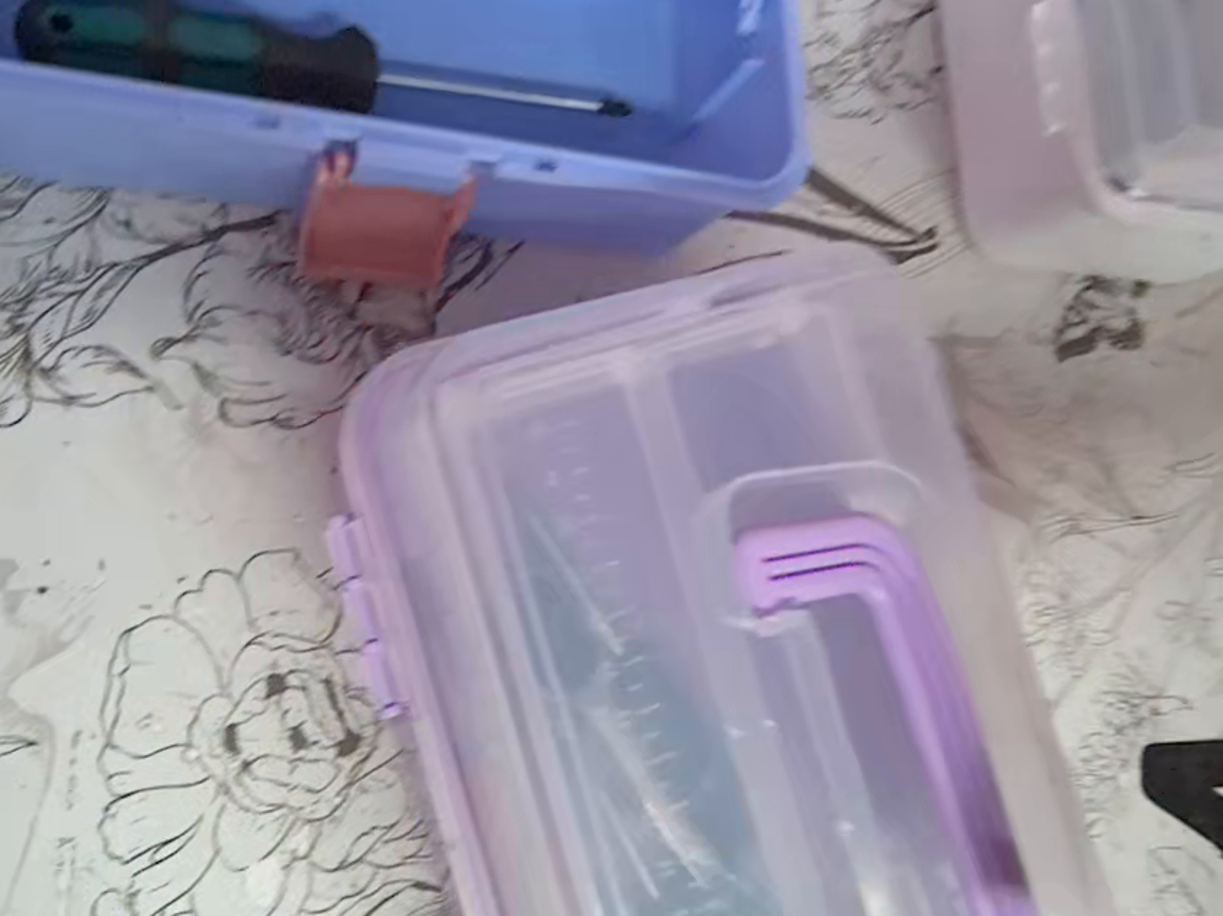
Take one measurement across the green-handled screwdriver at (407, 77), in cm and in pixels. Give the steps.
Actual span ≈ 20.7 cm
Edge pixels: (17, 14), (630, 113)
Apparent span = √((630 - 17)² + (113 - 14)²) = 621 px
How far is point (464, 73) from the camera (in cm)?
36.2
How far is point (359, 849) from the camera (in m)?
0.304
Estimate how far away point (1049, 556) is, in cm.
42.5
